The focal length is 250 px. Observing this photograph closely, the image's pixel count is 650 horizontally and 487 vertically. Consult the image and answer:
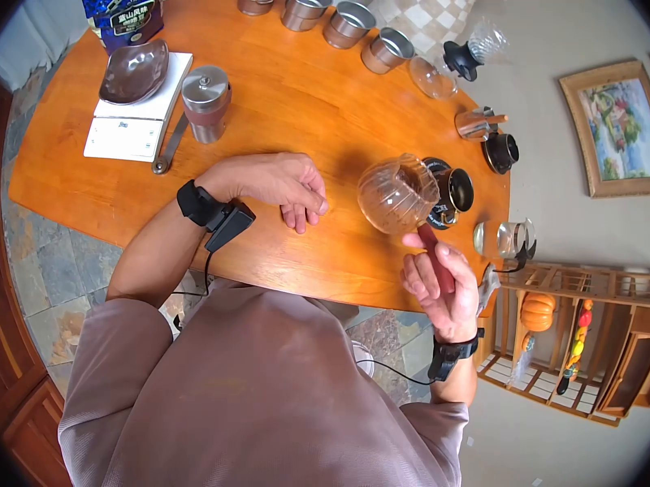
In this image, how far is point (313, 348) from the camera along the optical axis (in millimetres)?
295

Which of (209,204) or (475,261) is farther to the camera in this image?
(475,261)

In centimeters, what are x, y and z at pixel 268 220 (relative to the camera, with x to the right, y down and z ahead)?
(-8.0, -3.1, 34.6)

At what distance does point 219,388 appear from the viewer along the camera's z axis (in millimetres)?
165

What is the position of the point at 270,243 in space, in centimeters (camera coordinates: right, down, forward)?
(-7.7, 0.0, 35.0)

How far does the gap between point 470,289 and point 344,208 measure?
225 mm

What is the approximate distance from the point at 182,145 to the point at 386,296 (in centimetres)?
40.9

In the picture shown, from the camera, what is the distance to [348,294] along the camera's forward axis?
40.1 centimetres

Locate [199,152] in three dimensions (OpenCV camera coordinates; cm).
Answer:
(-17.6, -12.5, 30.1)

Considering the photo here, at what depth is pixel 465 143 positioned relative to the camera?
508 millimetres

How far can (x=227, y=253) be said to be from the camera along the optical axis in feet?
1.075

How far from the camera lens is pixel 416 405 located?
1.113ft

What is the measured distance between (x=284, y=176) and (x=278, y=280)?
0.513 ft

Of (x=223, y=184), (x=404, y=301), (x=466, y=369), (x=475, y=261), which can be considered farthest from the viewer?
(x=475, y=261)

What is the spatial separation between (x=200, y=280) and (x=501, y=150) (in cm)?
81.6

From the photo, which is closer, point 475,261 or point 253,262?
point 253,262

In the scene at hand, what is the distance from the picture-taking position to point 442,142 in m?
0.477

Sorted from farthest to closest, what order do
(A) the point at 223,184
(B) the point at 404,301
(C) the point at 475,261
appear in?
(C) the point at 475,261
(B) the point at 404,301
(A) the point at 223,184

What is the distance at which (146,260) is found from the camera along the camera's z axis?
22.5 cm

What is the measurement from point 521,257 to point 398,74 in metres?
0.475

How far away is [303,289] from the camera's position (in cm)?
37.3

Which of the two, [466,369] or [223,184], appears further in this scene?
[466,369]

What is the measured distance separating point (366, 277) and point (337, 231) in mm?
93
